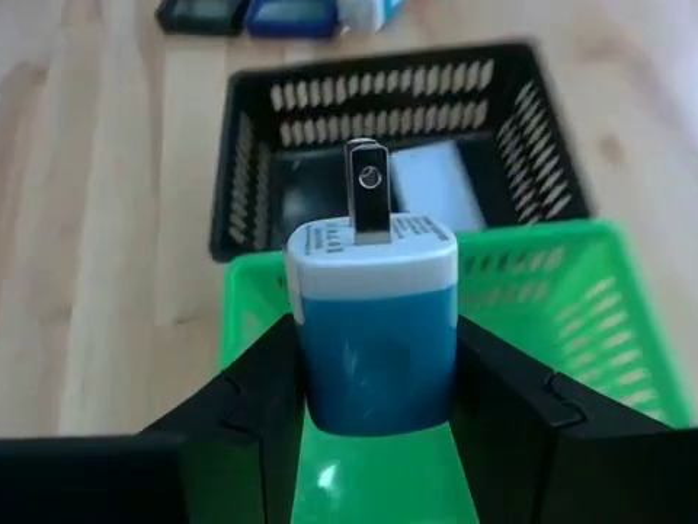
The depth of the point at (560, 402) is 0.066 m.
The depth of the teal-and-white plug block at (374, 328) is 0.078 m.
The depth of the point at (6, 47) is 0.365 m.
The depth of the point at (262, 144) is 0.264 m.
The depth of the point at (263, 278) is 0.192 m.
The depth of the point at (455, 435) is 0.094 m.
The distance from the camera to the point at (149, 268) is 0.256 m.
